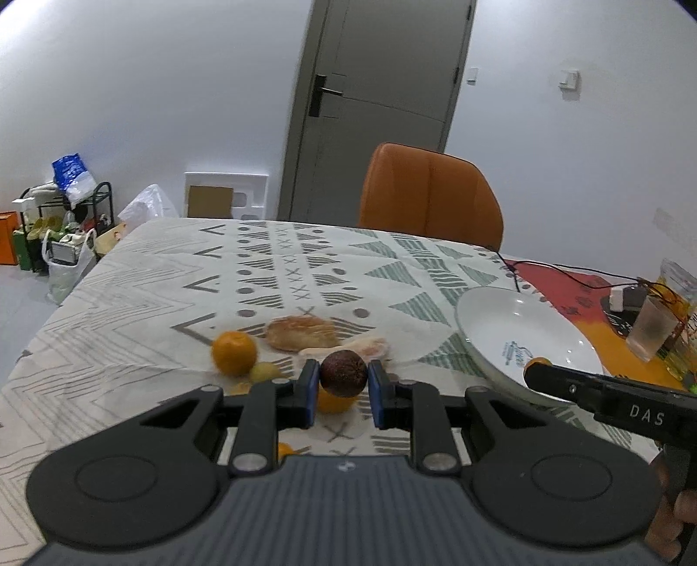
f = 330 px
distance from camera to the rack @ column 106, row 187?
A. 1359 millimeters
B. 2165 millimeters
A

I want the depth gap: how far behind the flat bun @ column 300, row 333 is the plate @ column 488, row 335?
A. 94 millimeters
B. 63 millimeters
B

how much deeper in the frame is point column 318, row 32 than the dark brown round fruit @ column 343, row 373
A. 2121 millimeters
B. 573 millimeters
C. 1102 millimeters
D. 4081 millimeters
C

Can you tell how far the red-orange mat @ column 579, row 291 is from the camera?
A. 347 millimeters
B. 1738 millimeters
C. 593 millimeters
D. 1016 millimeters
C

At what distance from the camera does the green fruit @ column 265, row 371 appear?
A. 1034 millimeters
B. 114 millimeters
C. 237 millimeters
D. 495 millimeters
C

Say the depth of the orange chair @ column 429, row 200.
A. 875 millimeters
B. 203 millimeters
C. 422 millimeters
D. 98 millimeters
A

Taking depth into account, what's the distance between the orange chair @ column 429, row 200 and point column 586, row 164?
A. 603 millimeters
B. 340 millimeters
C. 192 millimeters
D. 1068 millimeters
A

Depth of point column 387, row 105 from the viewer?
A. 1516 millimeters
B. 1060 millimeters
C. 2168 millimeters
A

